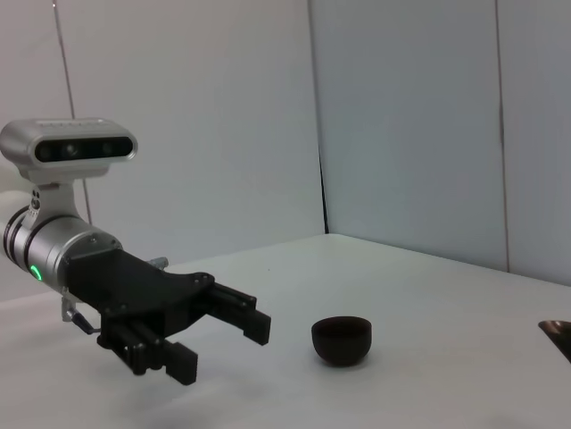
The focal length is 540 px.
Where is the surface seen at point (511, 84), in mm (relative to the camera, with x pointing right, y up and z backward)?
(258, 154, -639)

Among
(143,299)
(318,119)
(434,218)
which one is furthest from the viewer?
(318,119)

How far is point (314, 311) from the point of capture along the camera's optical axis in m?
0.614

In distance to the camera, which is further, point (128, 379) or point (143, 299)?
point (128, 379)

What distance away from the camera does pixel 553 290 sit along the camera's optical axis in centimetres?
61.5

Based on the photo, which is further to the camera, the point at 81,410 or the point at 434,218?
the point at 434,218

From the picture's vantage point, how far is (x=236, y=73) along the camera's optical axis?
0.910 meters

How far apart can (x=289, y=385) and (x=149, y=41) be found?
60.3 cm

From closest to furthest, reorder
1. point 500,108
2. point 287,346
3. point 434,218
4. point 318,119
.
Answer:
point 287,346 → point 500,108 → point 434,218 → point 318,119

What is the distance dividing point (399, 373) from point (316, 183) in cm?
60.5

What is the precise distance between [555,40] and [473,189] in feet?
0.695

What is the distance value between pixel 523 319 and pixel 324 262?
0.343 meters

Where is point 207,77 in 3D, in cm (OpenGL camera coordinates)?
(-13.7, 22.6, -88.6)

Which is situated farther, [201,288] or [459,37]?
[459,37]

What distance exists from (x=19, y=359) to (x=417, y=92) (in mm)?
596

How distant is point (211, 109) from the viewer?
897 millimetres

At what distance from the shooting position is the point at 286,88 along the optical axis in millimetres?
959

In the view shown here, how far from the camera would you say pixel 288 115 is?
3.180 feet

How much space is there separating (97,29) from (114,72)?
0.063m

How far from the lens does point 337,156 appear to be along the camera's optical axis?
0.973 metres

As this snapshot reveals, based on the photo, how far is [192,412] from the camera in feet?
1.363

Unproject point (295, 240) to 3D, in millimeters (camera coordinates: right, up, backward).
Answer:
(8, -47, -1009)

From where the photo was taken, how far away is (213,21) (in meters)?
0.879
